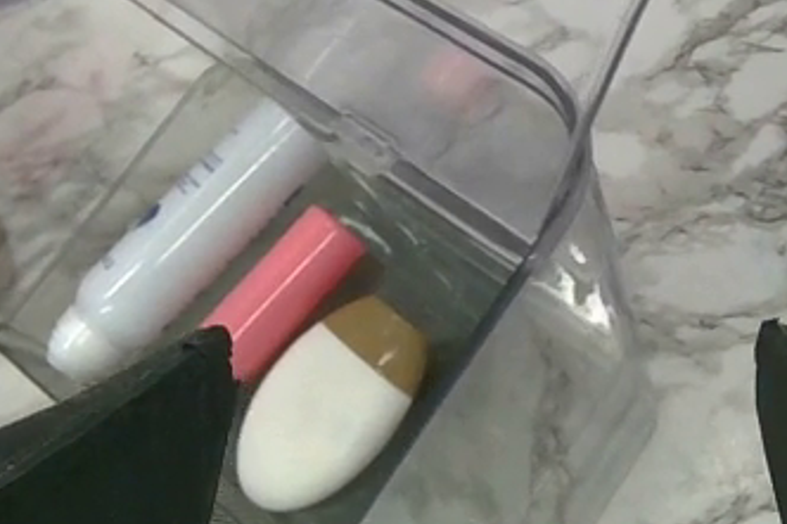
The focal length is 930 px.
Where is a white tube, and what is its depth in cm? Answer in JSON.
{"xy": [171, 254], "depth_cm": 41.6}
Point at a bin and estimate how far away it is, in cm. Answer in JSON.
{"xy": [81, 5], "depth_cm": 67.9}
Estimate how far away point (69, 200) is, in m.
0.618
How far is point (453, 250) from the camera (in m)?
0.435
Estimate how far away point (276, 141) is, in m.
0.426
